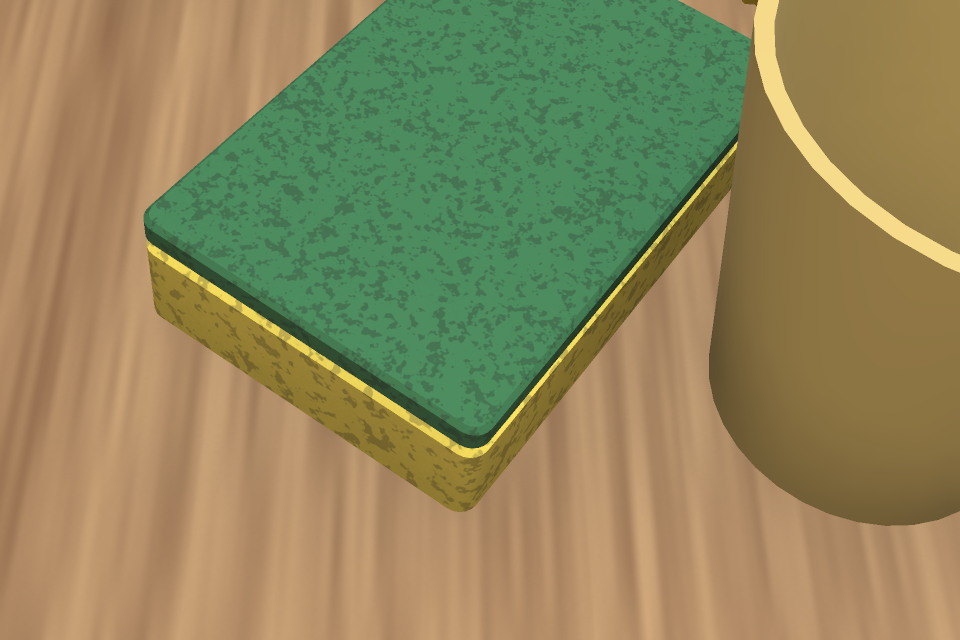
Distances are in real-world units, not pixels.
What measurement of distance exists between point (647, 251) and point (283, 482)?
0.077 metres

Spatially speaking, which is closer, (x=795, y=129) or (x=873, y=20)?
(x=795, y=129)

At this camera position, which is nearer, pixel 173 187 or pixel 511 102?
pixel 173 187

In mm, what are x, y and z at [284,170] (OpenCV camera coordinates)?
(-34, -26, 260)

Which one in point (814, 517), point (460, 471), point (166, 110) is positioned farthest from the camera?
point (166, 110)

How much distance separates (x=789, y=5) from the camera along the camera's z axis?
229 mm

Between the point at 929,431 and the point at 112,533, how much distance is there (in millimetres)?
134

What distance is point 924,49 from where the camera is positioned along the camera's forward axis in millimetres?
257

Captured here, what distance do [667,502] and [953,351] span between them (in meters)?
0.071

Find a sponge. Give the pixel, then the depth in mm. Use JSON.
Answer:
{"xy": [453, 218], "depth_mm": 258}

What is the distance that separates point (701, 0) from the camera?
34.1 cm

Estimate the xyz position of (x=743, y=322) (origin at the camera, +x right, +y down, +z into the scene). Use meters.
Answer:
(0.044, 0.000, 0.244)

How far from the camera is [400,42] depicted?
0.282 m

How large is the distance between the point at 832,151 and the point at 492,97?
0.063 meters

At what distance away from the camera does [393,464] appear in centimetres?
25.6

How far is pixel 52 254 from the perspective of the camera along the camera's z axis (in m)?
0.280

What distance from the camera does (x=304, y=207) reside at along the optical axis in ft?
0.840

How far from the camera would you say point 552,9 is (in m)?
0.292
